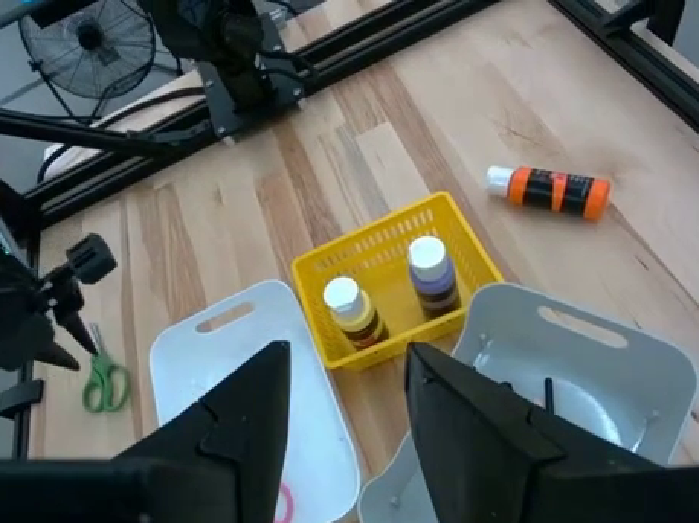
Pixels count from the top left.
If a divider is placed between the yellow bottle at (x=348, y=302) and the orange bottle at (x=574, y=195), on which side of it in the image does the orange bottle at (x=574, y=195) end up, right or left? Right.
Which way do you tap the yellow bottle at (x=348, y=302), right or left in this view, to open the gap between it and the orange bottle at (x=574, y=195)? Left.
